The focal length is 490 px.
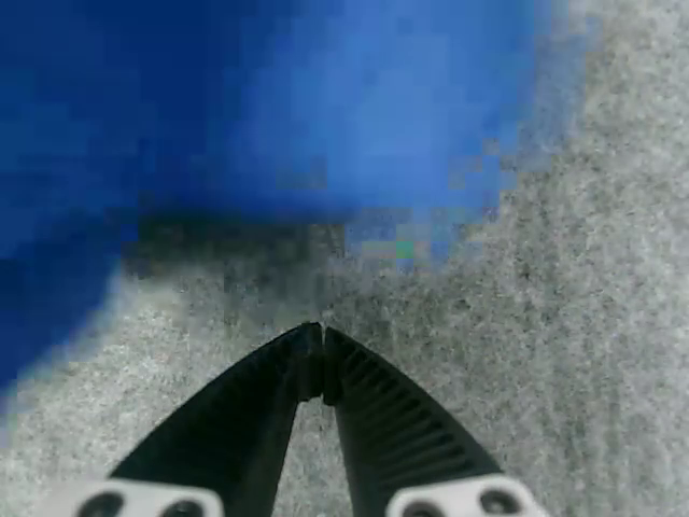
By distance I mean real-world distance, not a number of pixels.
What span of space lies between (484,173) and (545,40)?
4.2cm

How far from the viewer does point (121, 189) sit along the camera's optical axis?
14.2cm

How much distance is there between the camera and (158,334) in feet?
0.451

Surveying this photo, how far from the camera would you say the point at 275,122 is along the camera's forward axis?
142 mm

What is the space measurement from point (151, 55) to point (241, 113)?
0.032m

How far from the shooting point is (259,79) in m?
0.143

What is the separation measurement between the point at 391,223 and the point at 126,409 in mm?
90

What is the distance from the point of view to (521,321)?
13.2 cm

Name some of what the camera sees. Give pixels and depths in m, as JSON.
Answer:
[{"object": "blue shirt", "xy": [281, 120], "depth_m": 0.142}]

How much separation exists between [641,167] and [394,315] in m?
0.078

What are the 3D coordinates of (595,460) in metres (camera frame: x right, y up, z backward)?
(0.067, -0.054, -0.128)

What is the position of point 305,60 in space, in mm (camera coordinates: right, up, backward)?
(-10, 56, -143)

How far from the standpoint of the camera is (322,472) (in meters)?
0.132

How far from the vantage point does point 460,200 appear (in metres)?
0.137

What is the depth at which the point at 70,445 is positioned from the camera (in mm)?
136
